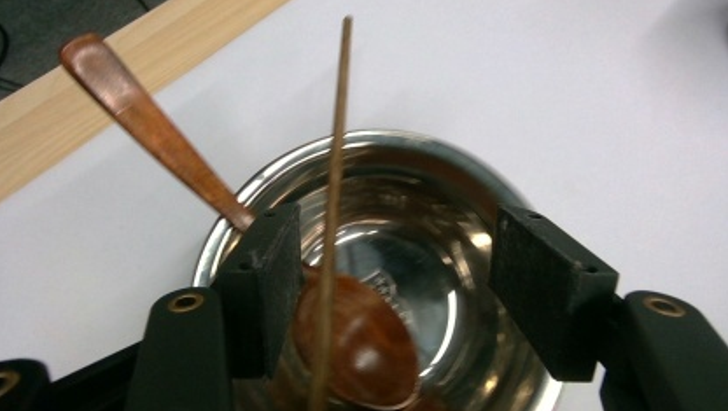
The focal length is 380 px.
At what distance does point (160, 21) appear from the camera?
0.943 feet

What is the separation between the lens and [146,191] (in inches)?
8.23

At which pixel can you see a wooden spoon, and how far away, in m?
[231,208], 0.143 m

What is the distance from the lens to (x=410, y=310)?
7.13 inches

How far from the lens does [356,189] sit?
0.178 m

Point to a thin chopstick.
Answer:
[333,207]

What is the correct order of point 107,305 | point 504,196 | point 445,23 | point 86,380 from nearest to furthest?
point 86,380 → point 504,196 → point 107,305 → point 445,23

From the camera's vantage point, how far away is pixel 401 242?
0.621ft

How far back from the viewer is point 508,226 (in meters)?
0.096

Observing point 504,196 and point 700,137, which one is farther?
point 700,137

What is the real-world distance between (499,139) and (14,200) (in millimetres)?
274

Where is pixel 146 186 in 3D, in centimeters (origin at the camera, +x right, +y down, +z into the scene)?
(-12.1, -1.1, 21.0)

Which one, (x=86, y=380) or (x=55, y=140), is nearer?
(x=86, y=380)

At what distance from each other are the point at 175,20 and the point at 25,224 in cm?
17.9

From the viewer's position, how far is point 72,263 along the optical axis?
0.193 meters

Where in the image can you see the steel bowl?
(378, 285)

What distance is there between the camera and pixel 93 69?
5.04 inches

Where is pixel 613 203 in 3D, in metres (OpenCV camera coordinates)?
(0.139, -0.001, 0.210)

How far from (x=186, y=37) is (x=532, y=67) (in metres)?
0.247

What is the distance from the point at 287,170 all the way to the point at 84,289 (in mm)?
124
